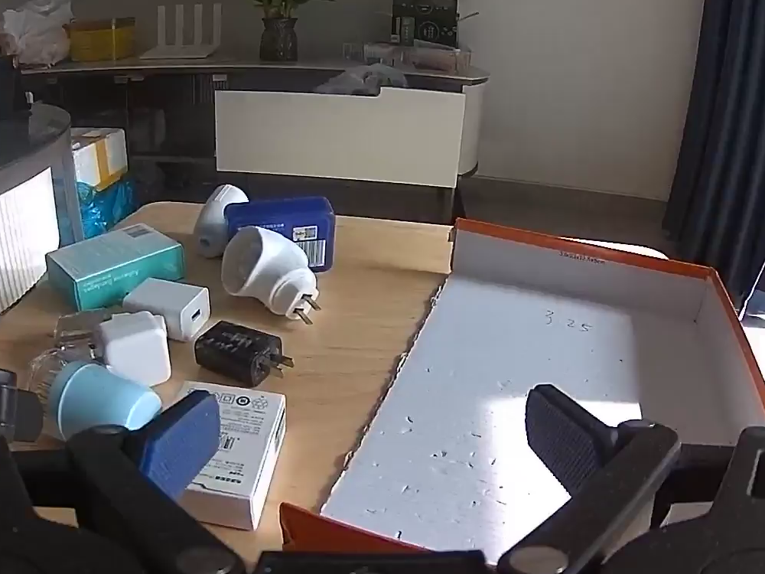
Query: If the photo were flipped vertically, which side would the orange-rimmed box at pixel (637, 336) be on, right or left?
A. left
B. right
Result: B. right
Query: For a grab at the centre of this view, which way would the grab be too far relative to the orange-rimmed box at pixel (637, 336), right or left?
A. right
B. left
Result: B. left
